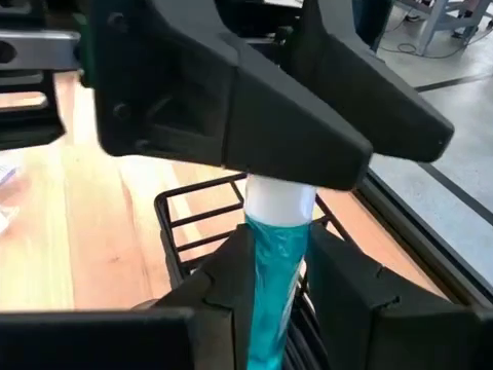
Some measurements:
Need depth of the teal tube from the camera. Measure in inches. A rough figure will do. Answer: Around 4 in.
